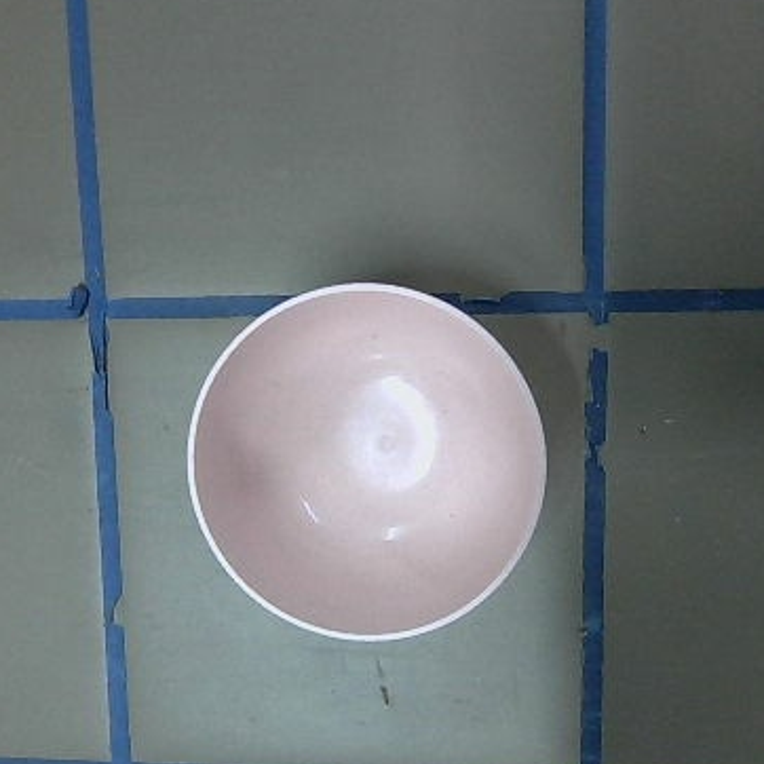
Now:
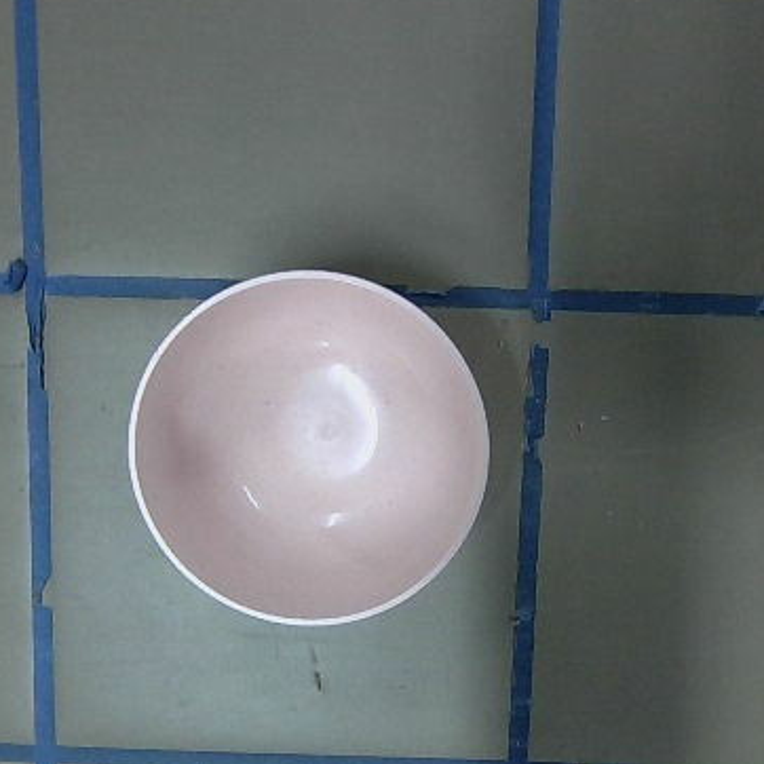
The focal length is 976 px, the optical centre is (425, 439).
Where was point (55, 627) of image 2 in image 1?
[127, 645]
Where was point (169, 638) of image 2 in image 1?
[237, 654]
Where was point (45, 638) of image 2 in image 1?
[117, 656]
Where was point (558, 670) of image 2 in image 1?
[629, 681]
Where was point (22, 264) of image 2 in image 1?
[83, 290]
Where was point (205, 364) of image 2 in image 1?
[261, 380]
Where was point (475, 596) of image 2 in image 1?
[541, 607]
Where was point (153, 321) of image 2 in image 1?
[209, 340]
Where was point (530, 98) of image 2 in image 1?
[579, 97]
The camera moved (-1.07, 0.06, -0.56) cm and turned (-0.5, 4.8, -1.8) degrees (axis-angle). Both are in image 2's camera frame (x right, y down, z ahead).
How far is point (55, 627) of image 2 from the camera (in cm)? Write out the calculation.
In image 1: (127, 645)
Lens distortion: small
Without the rotation = (127, 645) rotated by (0.5, -4.8, 1.8) degrees = (29, 631)
Disparity in x = 29 - 55 = -26 px
Pixels from centre = 29 - 425 = -396 px
Depth = (focal length * move right - pixels from centre * move ahead) / disparity = (976 * (-1.07) - (-396) * (-0.56)) / (-26) = (-1044.32 - 221.76) / (-26) = -1266.08 / (-26) = 48.7 cm
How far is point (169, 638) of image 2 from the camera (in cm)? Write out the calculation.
In image 1: (237, 654)
Lens distortion: small
Without the rotation = (237, 654) rotated by (0.5, -4.8, 1.8) degrees = (144, 642)
Disparity in x = 144 - 169 = -25 px
Pixels from centre = 144 - 425 = -281 px
Depth = (focal length * move right - pixels from centre * move ahead) / disparity = (976 * (-1.07) - (-281) * (-0.56)) / (-25) = (-1044.32 - 157.36) / (-25) = -1201.68 / (-25) = 48.1 cm
